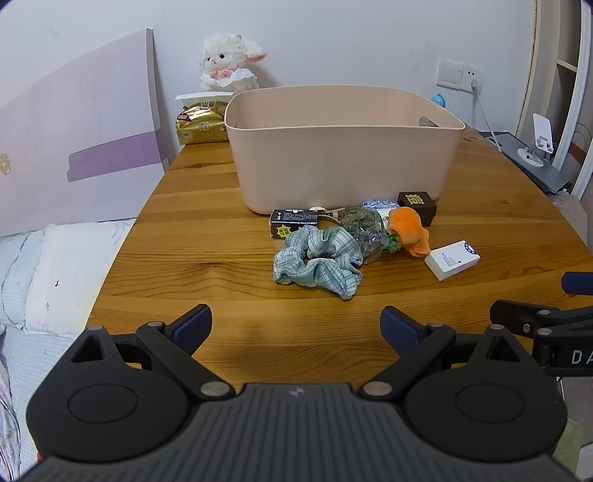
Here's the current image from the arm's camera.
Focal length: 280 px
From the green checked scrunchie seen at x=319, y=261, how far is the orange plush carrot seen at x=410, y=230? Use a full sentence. Between the green checked scrunchie seen at x=319, y=261 and the orange plush carrot seen at x=410, y=230, the distance is 3.4 inches.
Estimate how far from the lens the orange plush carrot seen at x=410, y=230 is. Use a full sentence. The image puts the orange plush carrot seen at x=410, y=230 at a depth of 9.2 inches.
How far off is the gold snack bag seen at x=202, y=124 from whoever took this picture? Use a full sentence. The camera is separated from the gold snack bag seen at x=202, y=124 by 19.7 inches.
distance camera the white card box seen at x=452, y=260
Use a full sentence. The image puts the white card box seen at x=452, y=260 at a depth of 10.2 inches.
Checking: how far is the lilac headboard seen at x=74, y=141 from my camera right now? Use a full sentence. Along the camera's viewing axis, the lilac headboard seen at x=74, y=141 is 23.1 inches out.
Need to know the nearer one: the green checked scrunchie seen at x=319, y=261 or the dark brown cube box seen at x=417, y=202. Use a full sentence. Comparing how far the green checked scrunchie seen at x=319, y=261 and the dark brown cube box seen at x=417, y=202 are from the camera, the nearer is the green checked scrunchie.
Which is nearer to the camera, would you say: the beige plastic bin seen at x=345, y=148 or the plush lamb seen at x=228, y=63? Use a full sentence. Depth-wise, of the beige plastic bin seen at x=345, y=148 and the plush lamb seen at x=228, y=63, the nearer is the beige plastic bin.
